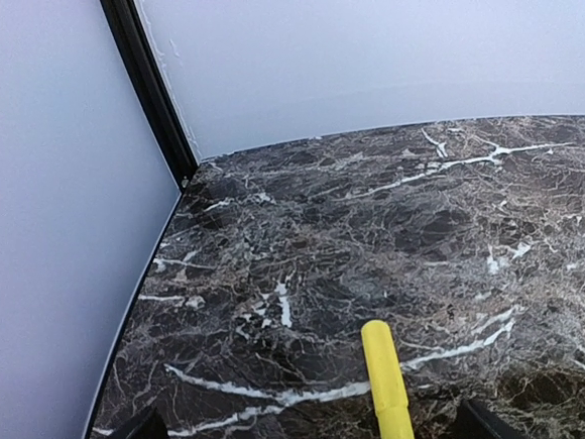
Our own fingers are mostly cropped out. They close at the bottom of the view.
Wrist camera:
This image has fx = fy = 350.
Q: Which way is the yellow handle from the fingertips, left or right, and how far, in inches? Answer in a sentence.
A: The side-to-side move that centers the gripper on the yellow handle is 1.5 inches to the right.
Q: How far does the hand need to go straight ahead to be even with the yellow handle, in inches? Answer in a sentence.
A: Projected onto the approach axis, the distance from the fingertips to the yellow handle comes to 2.3 inches.
